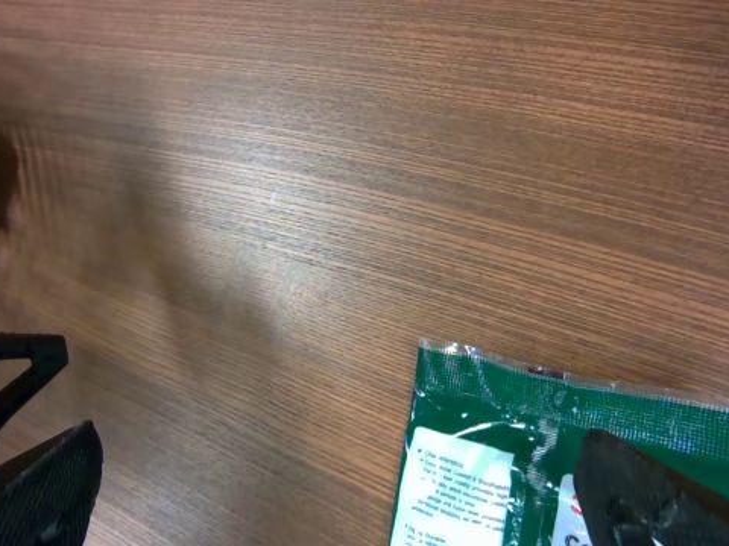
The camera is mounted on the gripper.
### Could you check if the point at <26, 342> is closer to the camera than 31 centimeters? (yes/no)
Yes

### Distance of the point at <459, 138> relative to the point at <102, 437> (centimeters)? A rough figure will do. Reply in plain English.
The actual distance between the point at <102, 437> and the point at <459, 138> is close to 28 centimeters.

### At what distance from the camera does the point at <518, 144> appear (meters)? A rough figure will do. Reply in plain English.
The point at <518, 144> lies at roughly 0.25 meters from the camera.

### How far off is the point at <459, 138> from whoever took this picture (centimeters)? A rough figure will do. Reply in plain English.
Measured from the camera, the point at <459, 138> is 26 centimeters away.

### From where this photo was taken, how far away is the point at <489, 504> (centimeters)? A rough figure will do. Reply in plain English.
The range from the camera to the point at <489, 504> is 22 centimeters.

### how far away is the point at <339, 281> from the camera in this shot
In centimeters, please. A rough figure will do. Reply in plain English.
The distance between the lens and the point at <339, 281> is 27 centimeters.

